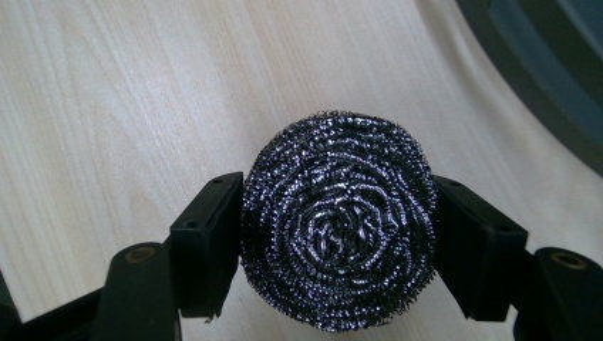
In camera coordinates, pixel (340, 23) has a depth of 0.136 meters.
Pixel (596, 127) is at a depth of 0.115 meters.
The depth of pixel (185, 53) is 0.138 meters.
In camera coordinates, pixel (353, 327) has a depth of 0.070 meters.
